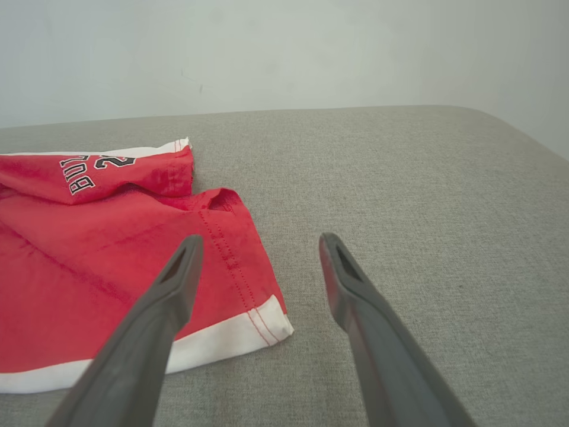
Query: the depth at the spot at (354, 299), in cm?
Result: 8.3 centimeters
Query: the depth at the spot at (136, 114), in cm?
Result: 62.7 centimeters
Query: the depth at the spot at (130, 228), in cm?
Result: 17.7 centimeters
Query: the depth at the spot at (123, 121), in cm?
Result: 42.2 centimeters
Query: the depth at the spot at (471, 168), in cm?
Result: 29.3 centimeters
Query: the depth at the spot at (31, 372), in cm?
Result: 14.6 centimeters
